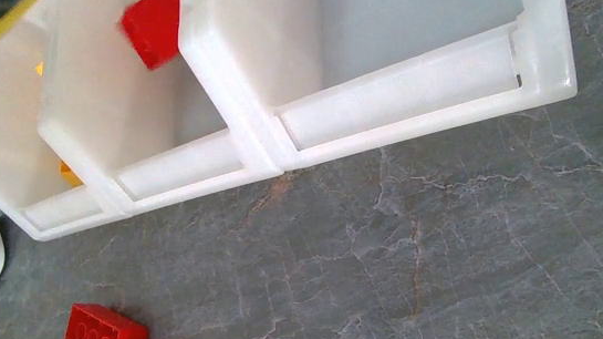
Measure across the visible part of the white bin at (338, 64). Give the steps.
True size ~ 13.6 cm
Opposite edges: (194, 70), (573, 70)
Size in pixels = 573 - 194 = 379 px
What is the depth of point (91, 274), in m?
0.334
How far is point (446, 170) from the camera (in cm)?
18.5
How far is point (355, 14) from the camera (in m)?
0.220
